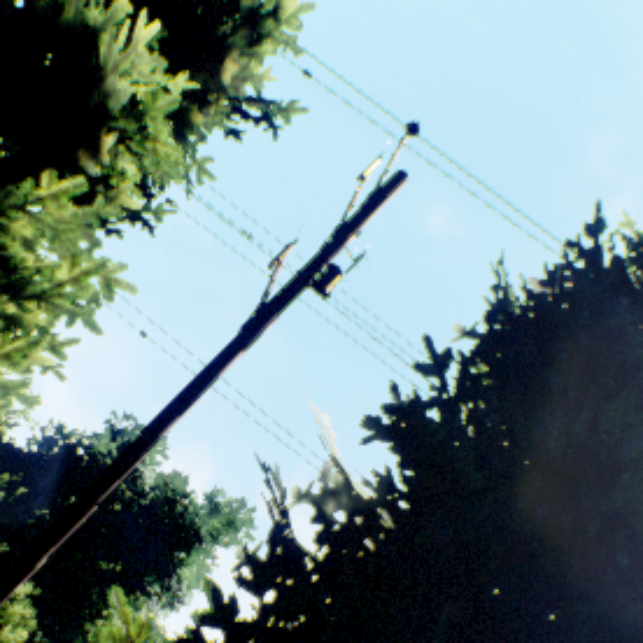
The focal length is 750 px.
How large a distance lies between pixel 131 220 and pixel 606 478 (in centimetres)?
465

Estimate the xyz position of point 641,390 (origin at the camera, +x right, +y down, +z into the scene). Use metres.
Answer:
(2.10, 0.53, 5.45)

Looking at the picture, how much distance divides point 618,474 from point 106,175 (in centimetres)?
436

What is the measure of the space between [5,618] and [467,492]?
40.8 meters

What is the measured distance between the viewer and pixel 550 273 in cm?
623

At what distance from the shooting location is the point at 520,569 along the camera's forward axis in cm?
460

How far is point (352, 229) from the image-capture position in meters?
10.1

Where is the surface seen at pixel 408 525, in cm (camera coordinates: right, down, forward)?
(49, 120, 430)

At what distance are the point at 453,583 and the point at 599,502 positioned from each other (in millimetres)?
1070

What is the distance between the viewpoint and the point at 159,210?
7071 millimetres

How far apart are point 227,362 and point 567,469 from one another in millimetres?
4758

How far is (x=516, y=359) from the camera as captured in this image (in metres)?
6.50

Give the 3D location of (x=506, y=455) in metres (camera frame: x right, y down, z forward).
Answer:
(1.24, 0.97, 5.31)

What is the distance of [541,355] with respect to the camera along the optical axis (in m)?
6.07

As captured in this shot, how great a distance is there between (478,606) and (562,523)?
696 mm

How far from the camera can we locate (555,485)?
444 centimetres

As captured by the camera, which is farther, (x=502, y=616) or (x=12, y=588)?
(x=12, y=588)

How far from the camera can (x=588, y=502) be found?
502 centimetres

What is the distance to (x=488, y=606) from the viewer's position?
471 centimetres
